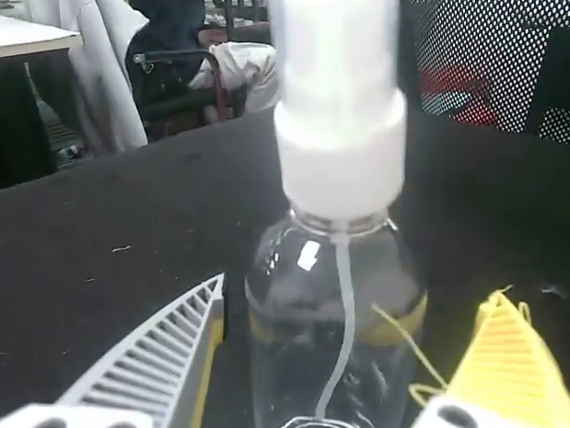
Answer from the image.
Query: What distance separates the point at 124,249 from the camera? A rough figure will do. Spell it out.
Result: Twenty-five centimetres.
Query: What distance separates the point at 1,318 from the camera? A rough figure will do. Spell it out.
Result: Twenty-one centimetres.
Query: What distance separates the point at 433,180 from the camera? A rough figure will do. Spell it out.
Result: Thirty-two centimetres.
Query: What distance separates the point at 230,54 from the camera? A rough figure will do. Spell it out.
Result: One hundred twenty-eight centimetres.
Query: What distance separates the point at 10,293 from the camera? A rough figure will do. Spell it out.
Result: Twenty-two centimetres.
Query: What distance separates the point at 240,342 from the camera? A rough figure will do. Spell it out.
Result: Nineteen centimetres.
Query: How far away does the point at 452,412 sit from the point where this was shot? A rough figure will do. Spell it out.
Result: Seven centimetres.
